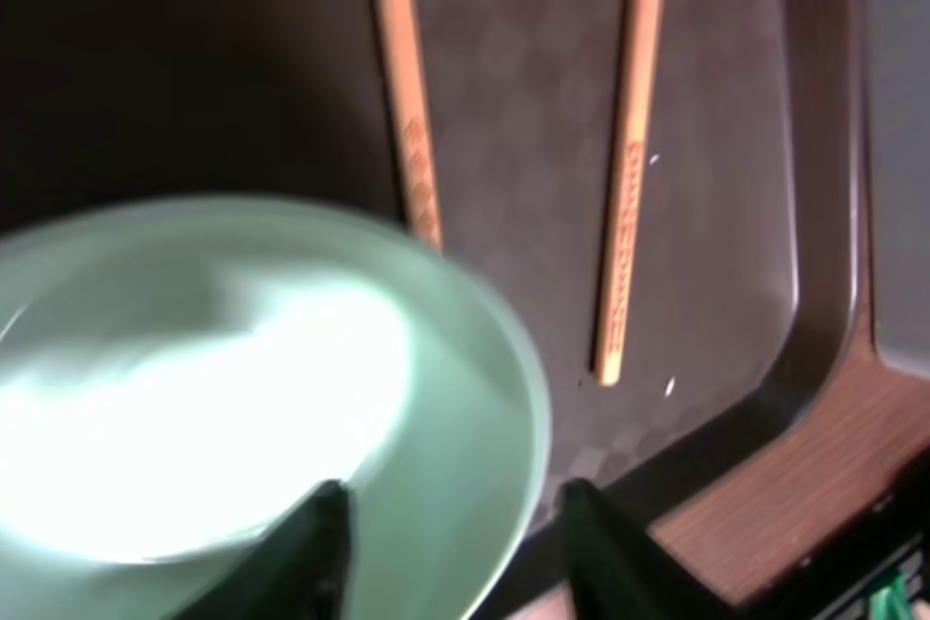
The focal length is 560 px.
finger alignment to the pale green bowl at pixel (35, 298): Left 3.0 inches / up 1.1 inches
